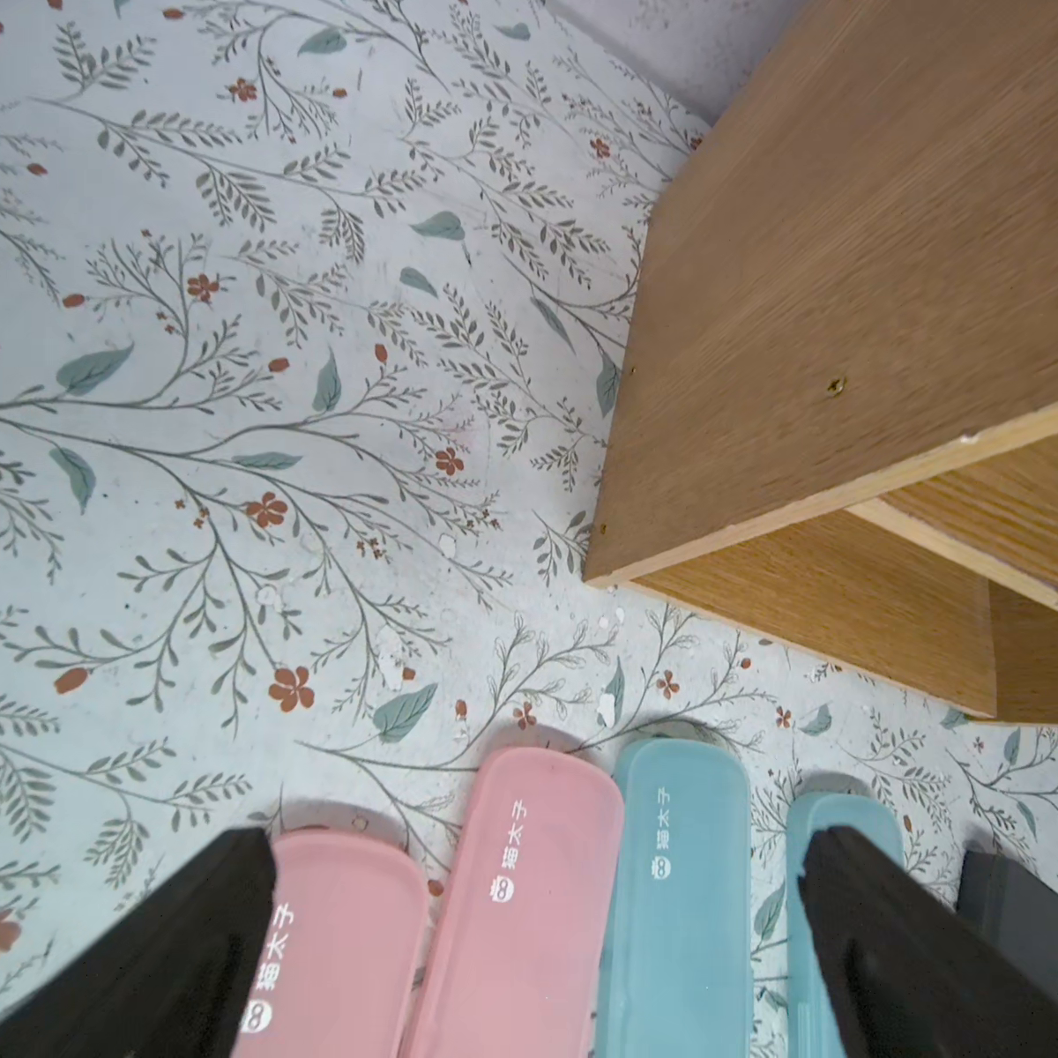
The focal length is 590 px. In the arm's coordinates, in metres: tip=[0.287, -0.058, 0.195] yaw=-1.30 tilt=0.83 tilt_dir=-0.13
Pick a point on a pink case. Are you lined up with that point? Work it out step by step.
Pink case: pixel (516, 949)
Spot straight below the gripper: (388, 760)
Offset right in the picture ≈ 0.054 m
Offset up in the picture ≈ -0.071 m
Picture right, in the arm's axes = (cos(yaw), sin(yaw)) = (cos(-1.30), sin(-1.30)) = (0.267, -0.964)
Picture up, in the arm's axes = (-sin(yaw), cos(yaw)) = (0.964, 0.267)
Move = offset right × picture right + offset up × picture up = 0.054 × (0.267, -0.964) + (-0.071) × (0.964, 0.267) = (-0.054, -0.071) m
Goal = tip + move = (0.287, -0.058) + (-0.054, -0.071) = (0.233, -0.129) m
Length of the move = √((-0.054)² + (-0.071)²) = 0.089 m
Lined up (within 0.02 m)? 0.089 ≥ 0.02, so no
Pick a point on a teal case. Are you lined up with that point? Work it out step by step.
Teal case: pixel (674, 1008)
Spot straight below the gripper: (388, 760)
Offset right in the picture ≈ 0.131 m
Offset up in the picture ≈ -0.103 m
Picture right, in the arm's axes = (cos(yaw), sin(yaw)) = (cos(-1.30), sin(-1.30)) = (0.267, -0.964)
Picture up, in the arm's axes = (-sin(yaw), cos(yaw)) = (0.964, 0.267)
Move = offset right × picture right + offset up × picture up = 0.131 × (0.267, -0.964) + (-0.103) × (0.964, 0.267) = (-0.064, -0.154) m
Goal = tip + move = (0.287, -0.058) + (-0.064, -0.154) = (0.223, -0.212) m
Length of the move = √((-0.064)² + (-0.154)²) = 0.167 m
Lined up (within 0.02 m)? 0.167 ≥ 0.02, so no
